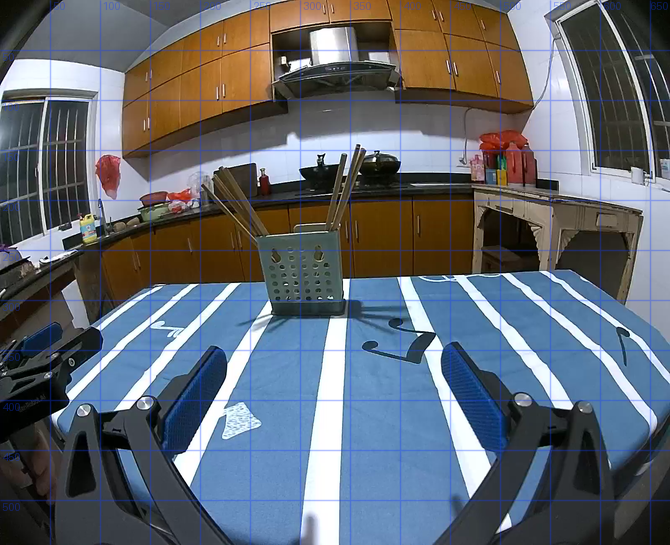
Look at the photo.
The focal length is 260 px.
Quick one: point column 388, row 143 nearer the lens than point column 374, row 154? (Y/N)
N
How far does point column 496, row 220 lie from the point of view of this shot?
~1.39 m
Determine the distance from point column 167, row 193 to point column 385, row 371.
~2.54 m
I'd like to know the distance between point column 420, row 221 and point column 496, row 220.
~0.51 m
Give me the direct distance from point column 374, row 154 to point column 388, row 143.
~0.41 m
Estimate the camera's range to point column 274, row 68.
~1.43 m
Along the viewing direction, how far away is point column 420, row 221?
~1.50 m
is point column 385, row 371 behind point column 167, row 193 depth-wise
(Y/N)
N
